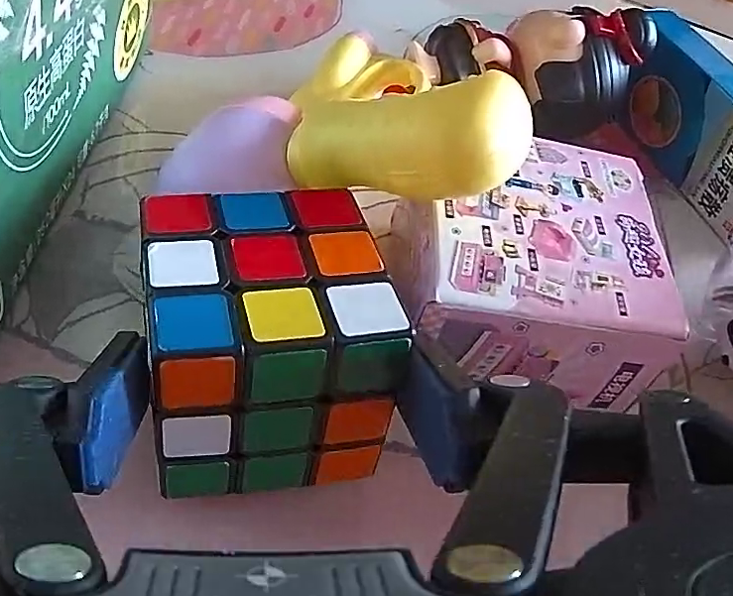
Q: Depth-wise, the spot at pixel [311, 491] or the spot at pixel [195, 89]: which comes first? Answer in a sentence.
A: It's the spot at pixel [311, 491].
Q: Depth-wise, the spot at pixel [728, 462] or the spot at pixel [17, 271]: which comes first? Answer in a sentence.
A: It's the spot at pixel [728, 462].
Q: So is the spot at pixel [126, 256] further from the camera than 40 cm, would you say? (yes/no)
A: no
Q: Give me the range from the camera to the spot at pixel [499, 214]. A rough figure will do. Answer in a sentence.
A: The depth is 19 cm.
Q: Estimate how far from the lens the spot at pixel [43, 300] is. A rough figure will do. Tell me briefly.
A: Maybe 19 cm.
